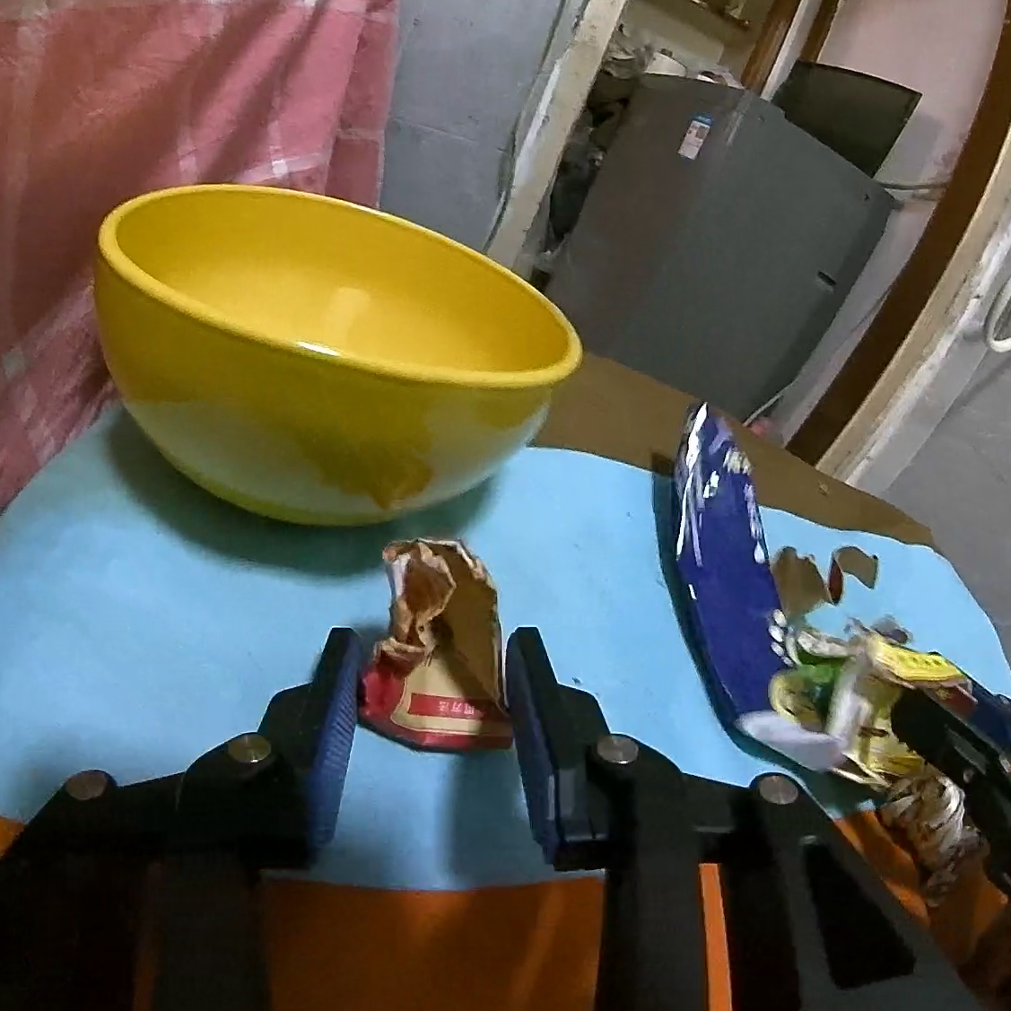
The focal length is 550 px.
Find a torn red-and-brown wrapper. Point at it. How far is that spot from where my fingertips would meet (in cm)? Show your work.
Where the fingertips would meet: pixel (427, 646), depth: about 13.1 cm
Torn red-and-brown wrapper: pixel (432, 685), depth: about 11.7 cm
Forward = object depth - fingertip depth = 11.7 - 13.1 = -1.4 cm
Right of the fingertips: about 0.1 cm
Down from the fingertips: about 0.6 cm
Distance = sqrt(forward^2 + right^2 + down^2) = sqrt((-1.4)^2 + 0.1^2 + 0.6^2) = 1.5 cm
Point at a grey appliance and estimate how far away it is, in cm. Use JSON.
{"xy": [721, 236], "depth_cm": 87.5}
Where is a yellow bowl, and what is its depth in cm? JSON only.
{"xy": [327, 361], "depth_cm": 9.9}
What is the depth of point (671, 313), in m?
1.02
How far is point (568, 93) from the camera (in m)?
0.46
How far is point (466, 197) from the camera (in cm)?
54.8
